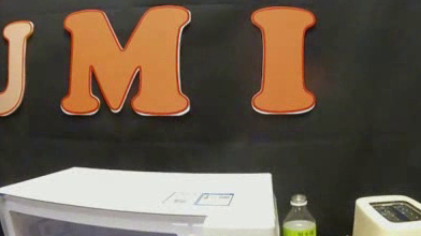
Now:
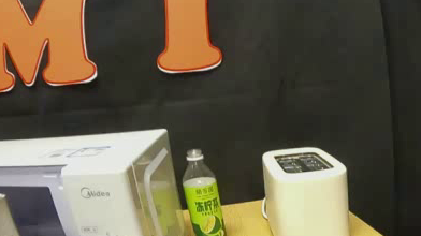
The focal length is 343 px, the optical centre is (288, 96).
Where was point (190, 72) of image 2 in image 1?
[284, 114]
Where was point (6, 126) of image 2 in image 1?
[86, 148]
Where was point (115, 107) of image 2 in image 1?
[204, 142]
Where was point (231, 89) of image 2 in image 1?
[322, 133]
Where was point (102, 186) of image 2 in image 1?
out of view
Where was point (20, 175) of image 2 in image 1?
[146, 220]
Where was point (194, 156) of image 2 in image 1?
[299, 201]
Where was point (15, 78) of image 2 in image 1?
[100, 103]
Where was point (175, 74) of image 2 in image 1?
[269, 115]
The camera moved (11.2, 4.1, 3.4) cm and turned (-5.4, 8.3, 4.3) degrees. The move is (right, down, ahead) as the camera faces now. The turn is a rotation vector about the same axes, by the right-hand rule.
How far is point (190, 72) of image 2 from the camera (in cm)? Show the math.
In image 1: (284, 114)
Lens distortion: too large to triangulate
Estimated depth: about 85.3 cm
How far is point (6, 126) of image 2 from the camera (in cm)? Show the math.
In image 1: (86, 148)
Lens distortion: too large to triangulate
Estimated depth: about 69.3 cm
